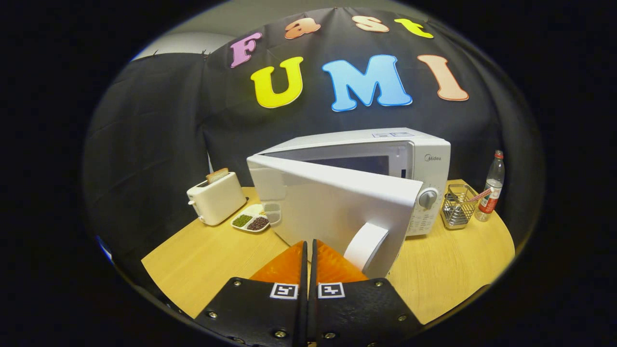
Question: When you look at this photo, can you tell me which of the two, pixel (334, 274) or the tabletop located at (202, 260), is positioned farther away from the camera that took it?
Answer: tabletop located at (202, 260)

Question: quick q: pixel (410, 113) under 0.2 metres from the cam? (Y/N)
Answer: N

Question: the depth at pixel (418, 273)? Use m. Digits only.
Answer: 0.193

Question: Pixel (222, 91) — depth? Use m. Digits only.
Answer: 0.692

